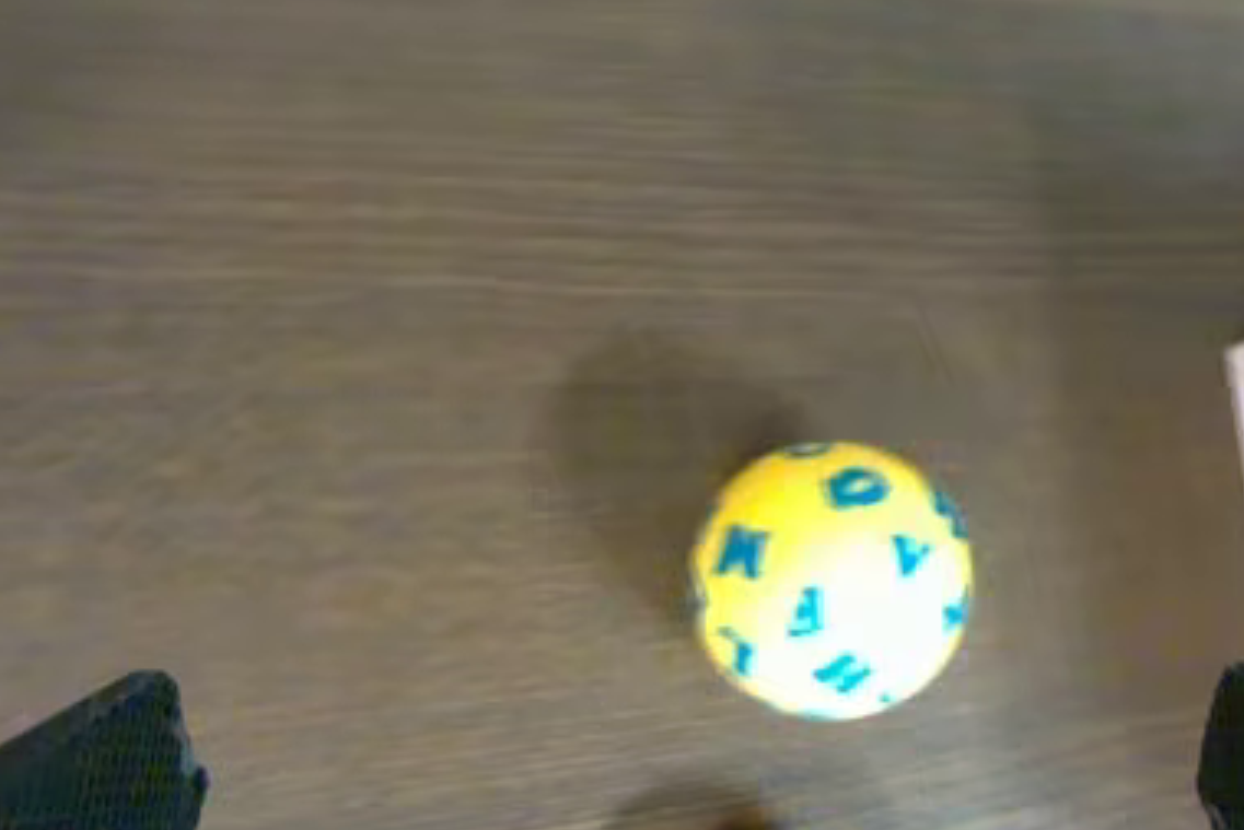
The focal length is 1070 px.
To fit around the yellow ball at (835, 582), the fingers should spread 6.5 centimeters.
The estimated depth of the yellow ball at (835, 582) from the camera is 23.0 centimeters.
